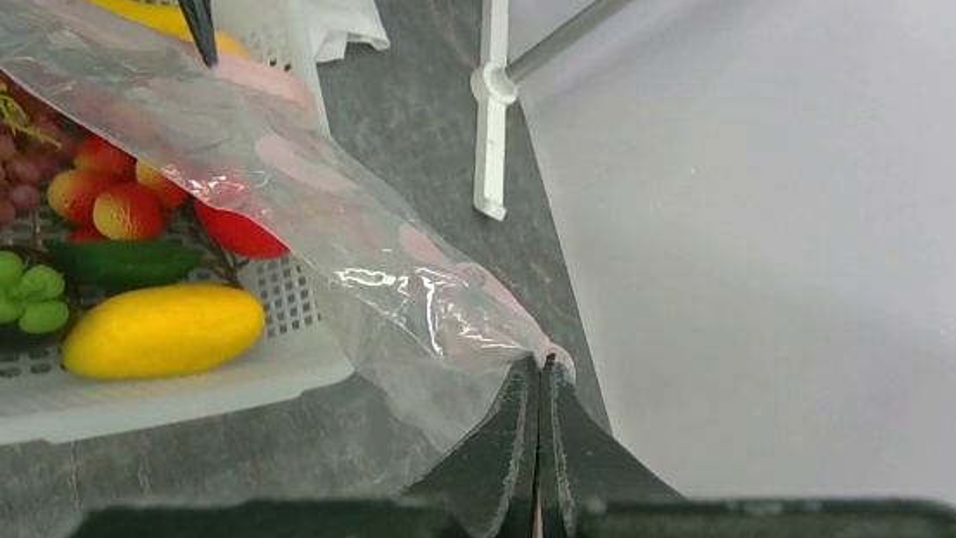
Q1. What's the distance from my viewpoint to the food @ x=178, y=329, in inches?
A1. 17.3 inches

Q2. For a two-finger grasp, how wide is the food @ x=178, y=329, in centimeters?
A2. 6.0 centimeters

